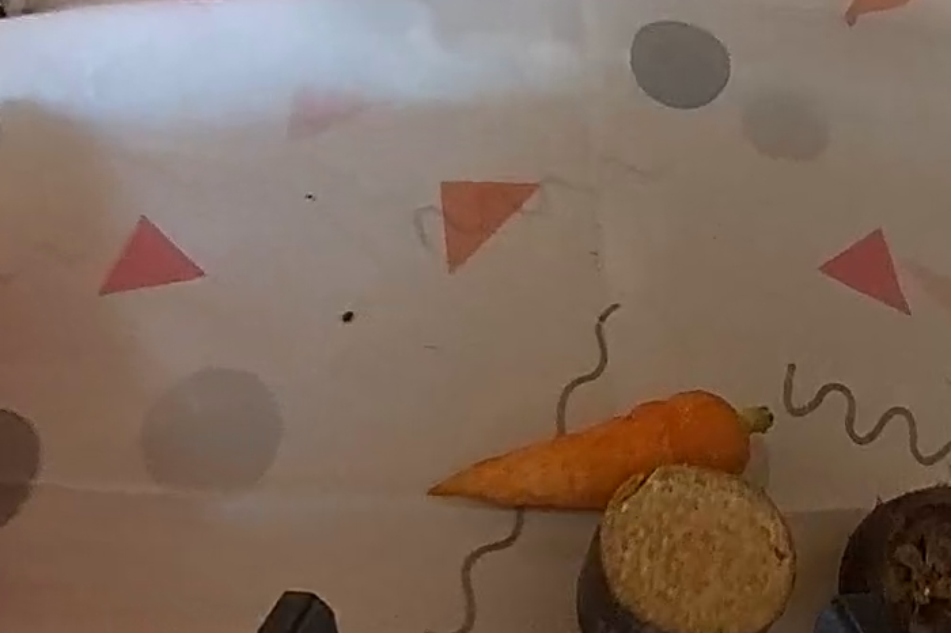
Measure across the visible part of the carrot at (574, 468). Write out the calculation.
Physical size ≈ 6.9 cm
Edges: (466, 498), (771, 416)
Apparent size = sqrt((771 - 466)^2 + (498 - 416)^2) = 316 px
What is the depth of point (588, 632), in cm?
14.9
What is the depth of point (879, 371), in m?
0.198
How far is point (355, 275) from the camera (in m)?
0.190
